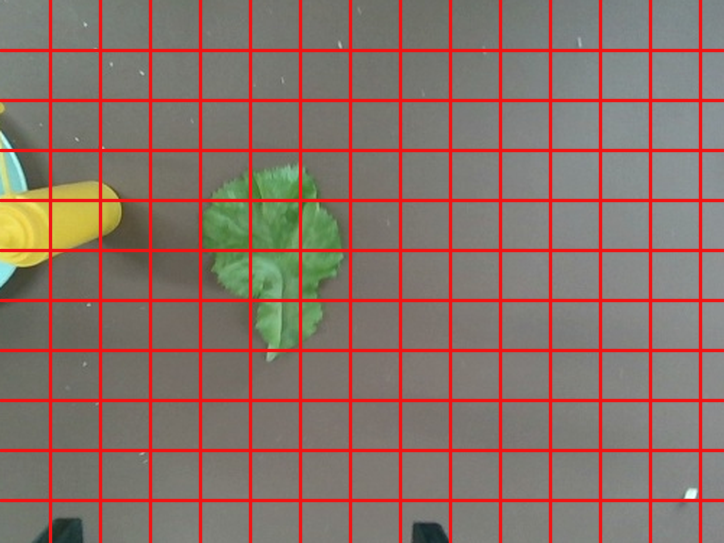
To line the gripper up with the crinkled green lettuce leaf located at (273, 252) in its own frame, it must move 9.1 cm up.
